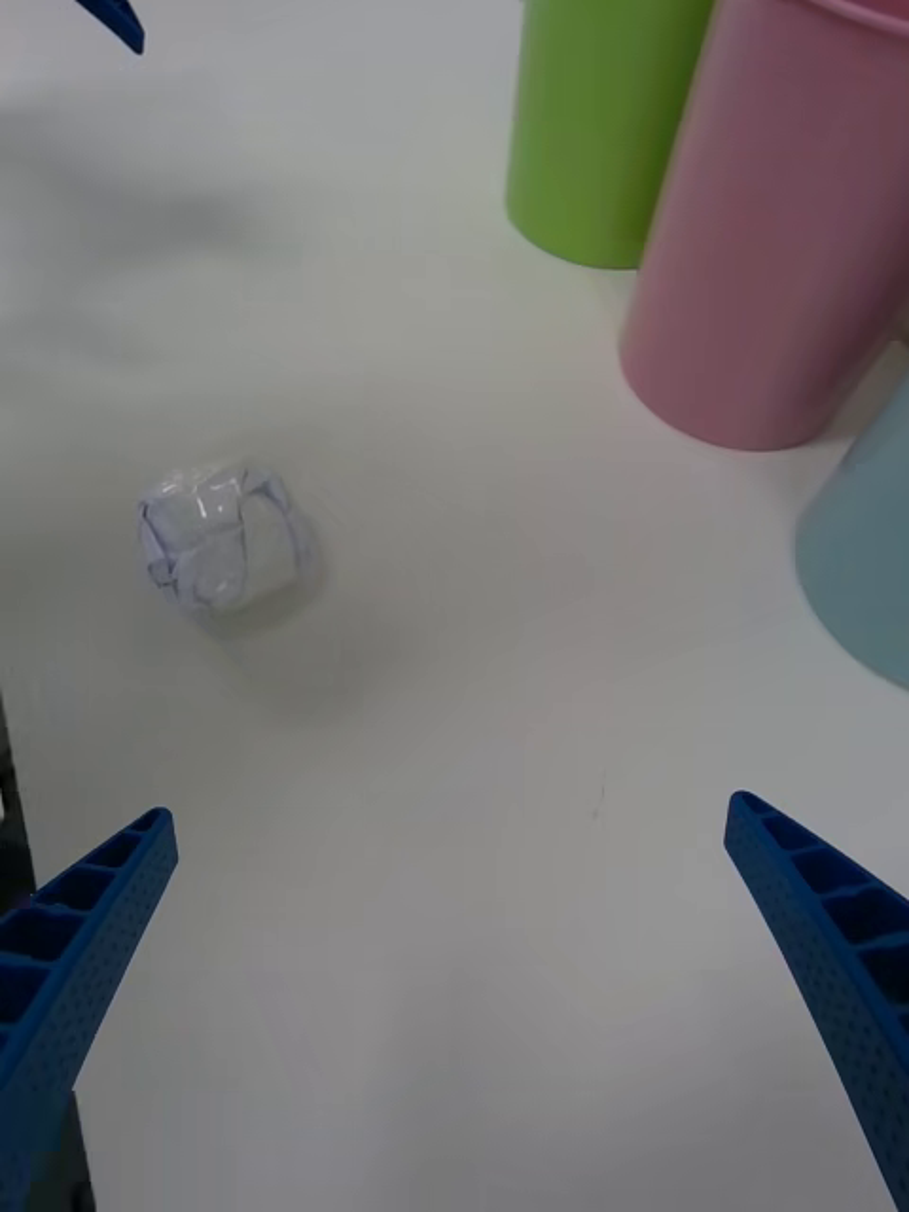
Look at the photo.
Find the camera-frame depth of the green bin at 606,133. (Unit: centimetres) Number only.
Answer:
45.1
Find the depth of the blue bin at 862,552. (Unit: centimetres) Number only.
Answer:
36.2
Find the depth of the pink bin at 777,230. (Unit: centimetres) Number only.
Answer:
34.4
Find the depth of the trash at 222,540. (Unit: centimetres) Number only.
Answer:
33.7
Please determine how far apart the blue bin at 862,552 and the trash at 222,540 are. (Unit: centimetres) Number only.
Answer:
30.6
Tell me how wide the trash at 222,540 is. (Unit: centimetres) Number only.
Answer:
7.3
